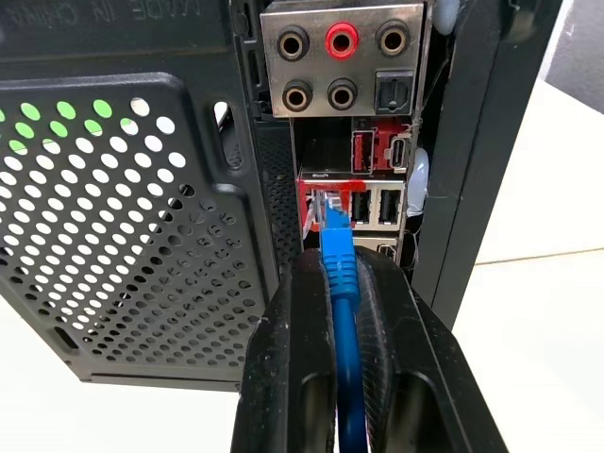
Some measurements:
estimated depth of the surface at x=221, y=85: 9.7 centimetres
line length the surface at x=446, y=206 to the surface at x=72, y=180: 11.9 centimetres
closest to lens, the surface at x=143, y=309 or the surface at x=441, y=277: The surface at x=441, y=277
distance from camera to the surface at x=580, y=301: 22.8 centimetres
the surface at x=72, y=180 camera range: 11.9 centimetres
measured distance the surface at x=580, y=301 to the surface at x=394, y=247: 17.4 centimetres
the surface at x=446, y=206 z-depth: 11.4 centimetres
